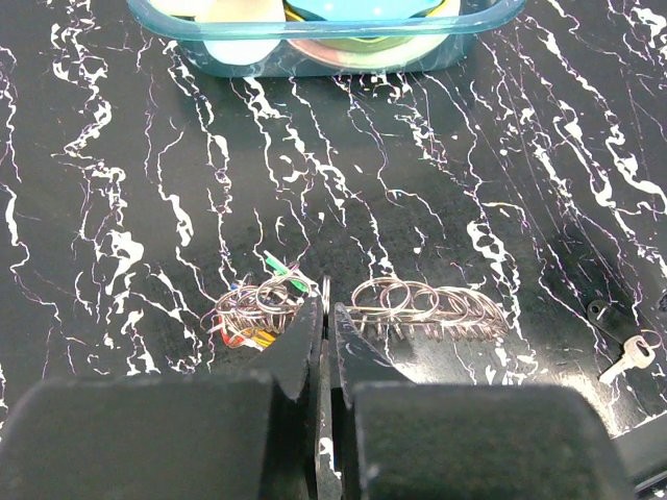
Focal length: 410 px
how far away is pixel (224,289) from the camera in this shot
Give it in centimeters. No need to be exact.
34 centimeters.
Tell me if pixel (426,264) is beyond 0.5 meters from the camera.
No.
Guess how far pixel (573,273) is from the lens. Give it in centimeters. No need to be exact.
35 centimeters.
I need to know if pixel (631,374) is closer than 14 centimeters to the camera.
No.
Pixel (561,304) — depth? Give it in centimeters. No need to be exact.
34 centimeters.
